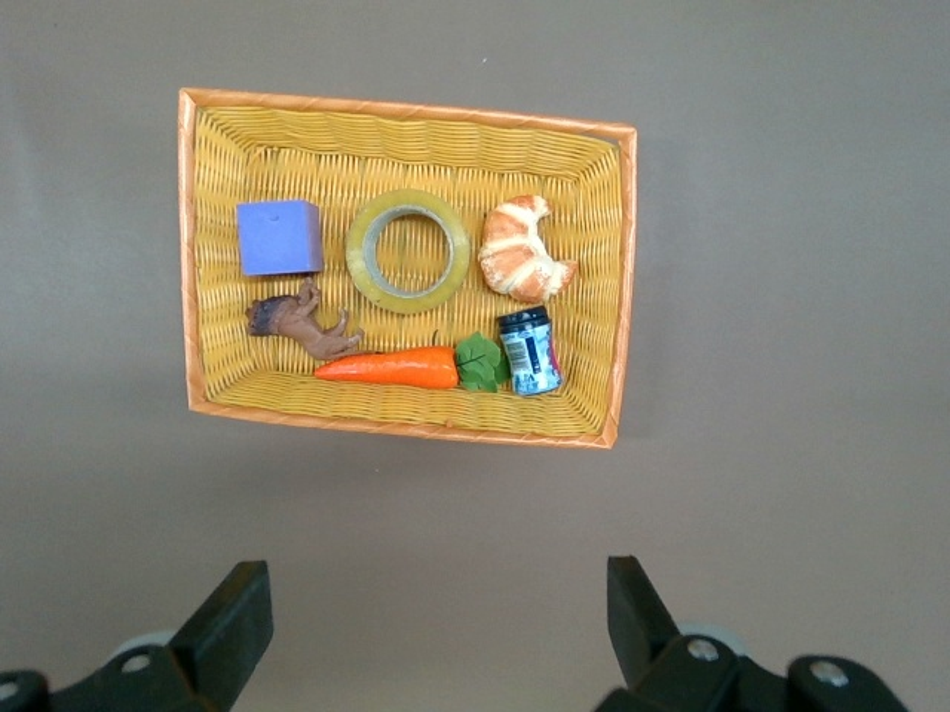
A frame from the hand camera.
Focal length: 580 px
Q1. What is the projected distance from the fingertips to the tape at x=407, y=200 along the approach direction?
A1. 0.371 m forward.

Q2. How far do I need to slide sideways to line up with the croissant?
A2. 0.052 m right, approximately.

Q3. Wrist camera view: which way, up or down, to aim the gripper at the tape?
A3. Shift up, then it points at the tape.

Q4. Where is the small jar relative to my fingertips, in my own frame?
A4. Move the gripper 0.058 m right, 0.043 m up and 0.370 m forward.

